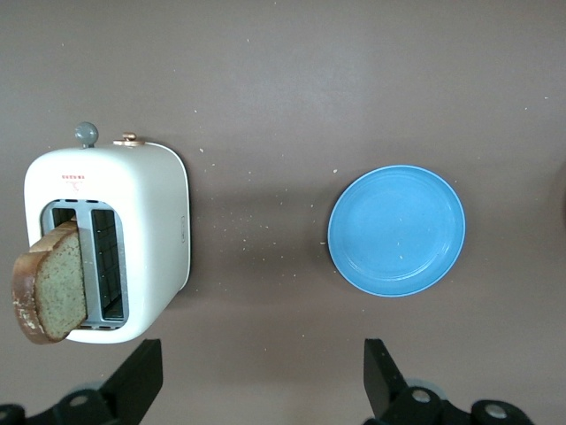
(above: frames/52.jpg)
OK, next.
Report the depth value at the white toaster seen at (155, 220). Its depth is about 38.8 cm.
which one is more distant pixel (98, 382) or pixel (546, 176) Pixel (98, 382) sits farther back.
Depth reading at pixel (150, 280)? Depth: 38.6 cm.
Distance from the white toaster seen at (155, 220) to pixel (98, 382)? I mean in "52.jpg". Just about 39.6 cm.
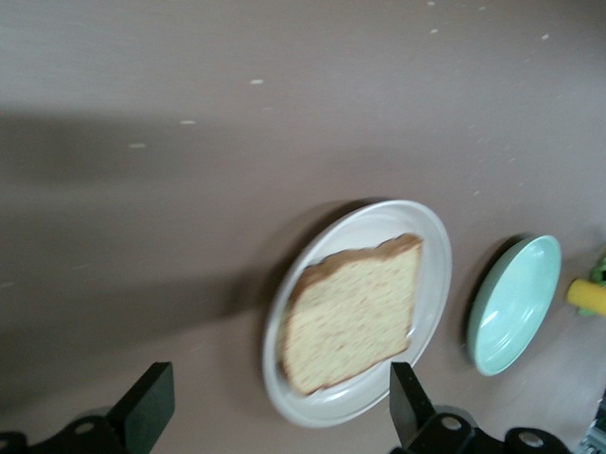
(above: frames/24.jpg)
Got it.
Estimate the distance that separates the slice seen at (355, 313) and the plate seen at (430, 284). Roughly 9.9 cm in a straight line.
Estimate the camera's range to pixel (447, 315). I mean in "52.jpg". I'd estimate 55.1 cm.
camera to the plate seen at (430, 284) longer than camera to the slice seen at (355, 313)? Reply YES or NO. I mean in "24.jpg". YES
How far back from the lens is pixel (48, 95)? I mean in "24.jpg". Around 16.2 cm.
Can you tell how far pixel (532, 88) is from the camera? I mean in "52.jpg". I'd say 46.9 cm.
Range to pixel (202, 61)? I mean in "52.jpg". Maybe 47.0 cm.
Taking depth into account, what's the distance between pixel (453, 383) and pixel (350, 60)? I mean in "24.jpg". Roughly 45.0 cm in a straight line.
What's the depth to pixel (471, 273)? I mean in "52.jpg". The depth is 53.3 cm.
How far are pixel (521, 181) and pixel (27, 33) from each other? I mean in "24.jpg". Close to 48.3 cm.
